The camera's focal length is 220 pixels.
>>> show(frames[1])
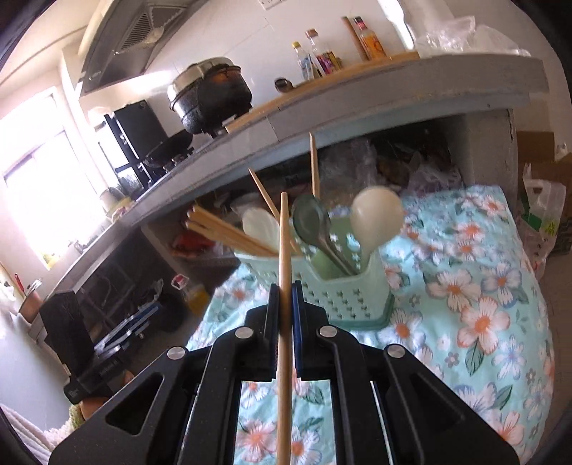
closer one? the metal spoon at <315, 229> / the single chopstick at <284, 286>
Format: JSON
{"estimate": "single chopstick"}

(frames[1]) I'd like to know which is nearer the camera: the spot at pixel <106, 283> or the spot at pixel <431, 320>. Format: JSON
{"estimate": "spot at pixel <431, 320>"}

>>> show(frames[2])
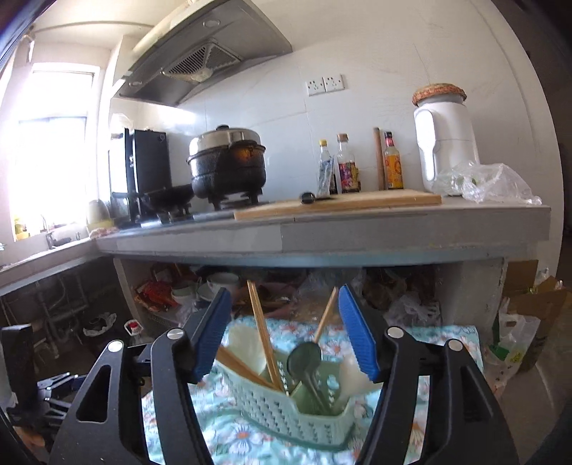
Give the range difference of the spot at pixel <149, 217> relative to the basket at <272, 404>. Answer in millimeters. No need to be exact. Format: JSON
{"estimate_mm": 772}

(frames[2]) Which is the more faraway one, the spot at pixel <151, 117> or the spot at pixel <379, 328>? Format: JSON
{"estimate": "spot at pixel <151, 117>"}

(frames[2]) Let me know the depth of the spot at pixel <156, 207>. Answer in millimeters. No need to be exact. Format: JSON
{"estimate_mm": 875}

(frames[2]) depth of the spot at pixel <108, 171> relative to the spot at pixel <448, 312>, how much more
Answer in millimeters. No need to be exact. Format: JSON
{"estimate_mm": 799}

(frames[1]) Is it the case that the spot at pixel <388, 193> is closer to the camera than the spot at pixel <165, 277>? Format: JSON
{"estimate": true}

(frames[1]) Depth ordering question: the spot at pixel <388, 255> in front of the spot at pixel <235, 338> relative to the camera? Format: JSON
{"estimate": false}

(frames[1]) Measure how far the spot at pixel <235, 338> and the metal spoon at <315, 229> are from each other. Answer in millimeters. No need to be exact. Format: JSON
{"estimate_mm": 174}

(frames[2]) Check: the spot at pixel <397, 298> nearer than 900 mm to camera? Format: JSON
{"estimate": true}

